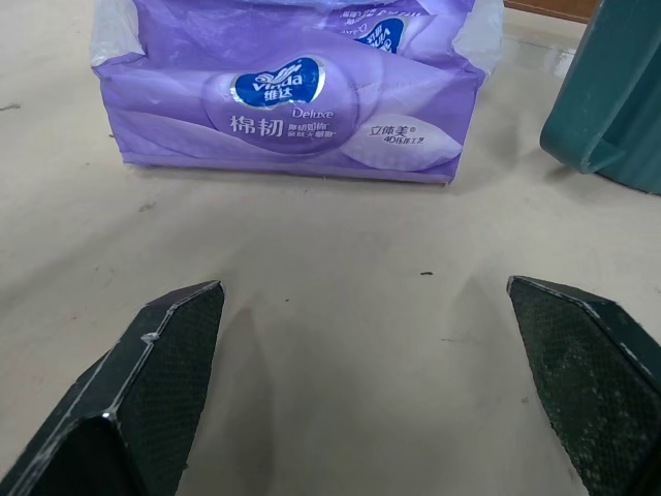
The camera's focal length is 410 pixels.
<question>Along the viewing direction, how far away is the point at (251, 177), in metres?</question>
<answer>0.151 metres</answer>
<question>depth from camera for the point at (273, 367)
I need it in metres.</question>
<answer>0.098 metres</answer>
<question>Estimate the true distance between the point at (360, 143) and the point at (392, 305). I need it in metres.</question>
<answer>0.058 metres</answer>
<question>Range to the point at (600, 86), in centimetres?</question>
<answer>13.0 centimetres</answer>
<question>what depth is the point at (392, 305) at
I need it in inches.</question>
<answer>4.4 inches</answer>
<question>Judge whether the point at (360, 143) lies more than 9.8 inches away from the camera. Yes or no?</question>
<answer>No</answer>
